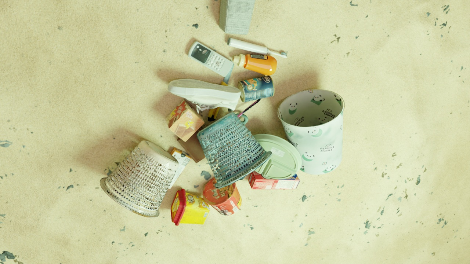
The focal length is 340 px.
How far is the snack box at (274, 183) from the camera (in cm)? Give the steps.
Edges: (248, 180), (299, 181)
Actual span across the line of sight ~ 21.0 cm
Apparent span = sqrt((299 - 248)**2 + (181 - 180)**2) = 51 px
Distance from the camera = focal length * actual span / apparent span = 340 * 21.0 / 51 = 140.0 cm
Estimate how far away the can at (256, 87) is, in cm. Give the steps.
Edges: (240, 91), (273, 84)
Actual span across the line of sight ~ 11.6 cm
Apparent span = sqrt((273 - 240)**2 + (91 - 84)**2) = 34 px
Distance from the camera = focal length * actual span / apparent span = 340 * 11.6 / 34 = 116.0 cm
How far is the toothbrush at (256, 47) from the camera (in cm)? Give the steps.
Edges: (227, 41), (287, 56)
Actual span across the line of sight ~ 20.5 cm
Apparent span = sqrt((287 - 227)**2 + (56 - 41)**2) = 62 px
Distance from the camera = focal length * actual span / apparent span = 340 * 20.5 / 62 = 112.4 cm
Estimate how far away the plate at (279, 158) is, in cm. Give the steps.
Edges: (255, 169), (299, 169)
Actual span across the line of sight ~ 16.4 cm
Apparent span = 299 - 255 = 44 px
Distance from the camera = focal length * actual span / apparent span = 340 * 16.4 / 44 = 126.7 cm
